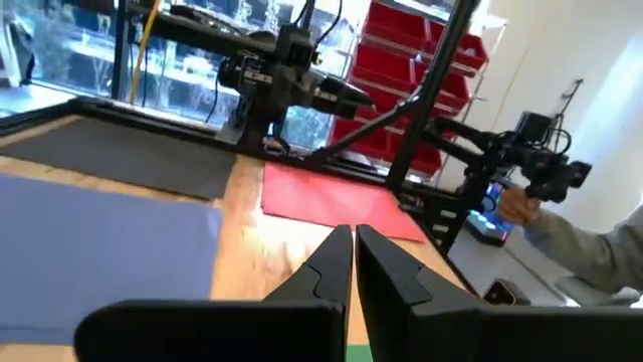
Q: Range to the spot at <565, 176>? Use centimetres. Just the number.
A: 60.0
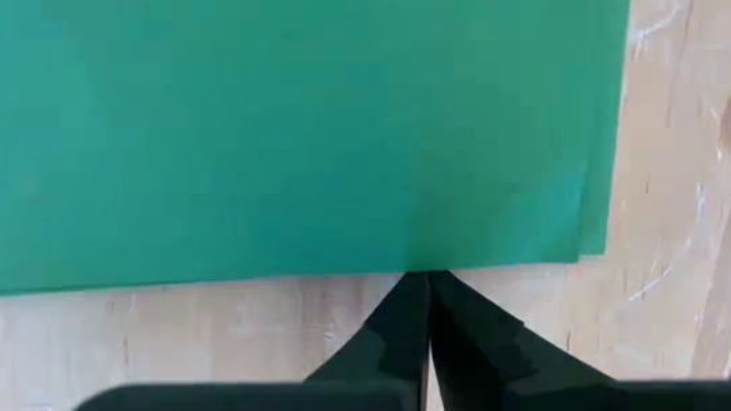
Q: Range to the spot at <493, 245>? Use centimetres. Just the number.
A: 10.6
